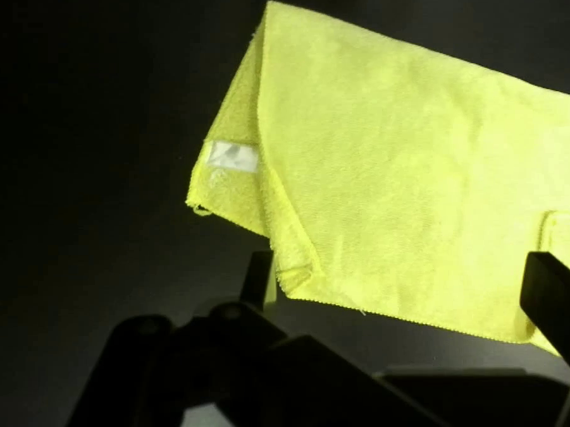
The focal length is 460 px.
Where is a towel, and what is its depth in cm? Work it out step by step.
Pixel: (425, 150)
Endpoints: (400, 319), (481, 66)
Apparent size = √((481 − 400)² + (319 − 66)²) = 266 px
Actual size ≈ 18.8 cm
Distance = focal length × actual size / apparent size = 460 × 18.8 / 266 = 32.5 cm
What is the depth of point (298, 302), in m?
0.33
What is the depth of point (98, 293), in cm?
34.2
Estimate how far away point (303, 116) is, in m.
0.33
